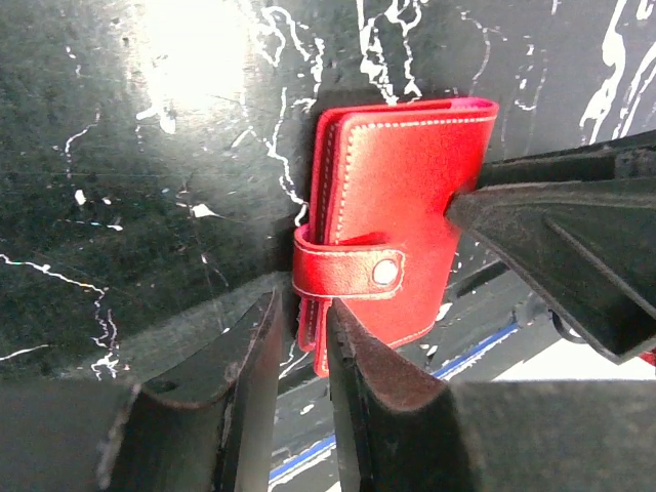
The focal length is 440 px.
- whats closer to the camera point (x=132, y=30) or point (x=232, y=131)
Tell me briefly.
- That's point (x=132, y=30).
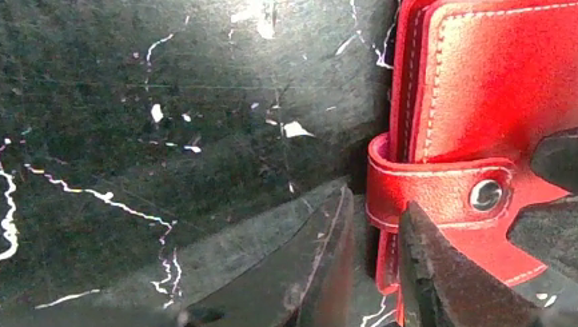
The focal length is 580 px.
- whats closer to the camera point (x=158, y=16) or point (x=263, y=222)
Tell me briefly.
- That's point (x=158, y=16).
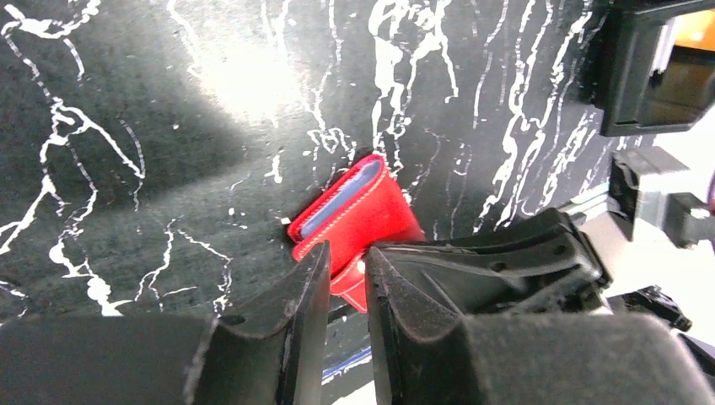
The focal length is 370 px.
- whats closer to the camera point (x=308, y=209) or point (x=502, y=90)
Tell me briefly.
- That's point (x=308, y=209).
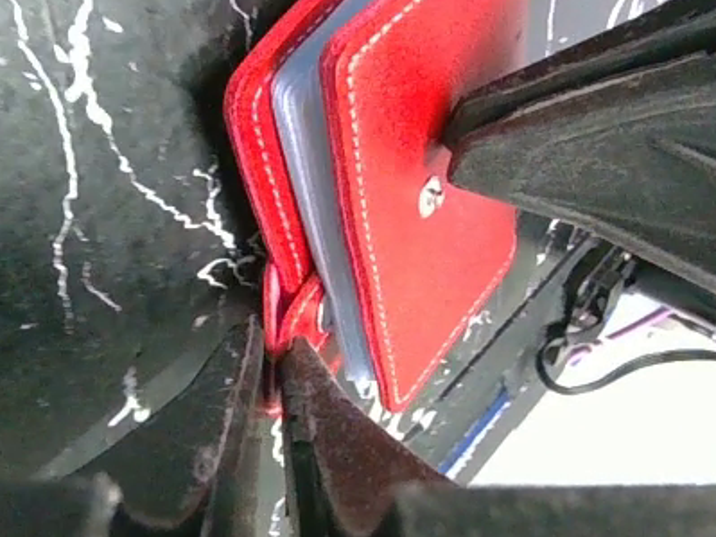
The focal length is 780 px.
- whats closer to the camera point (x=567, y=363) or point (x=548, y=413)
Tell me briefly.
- That's point (x=567, y=363).
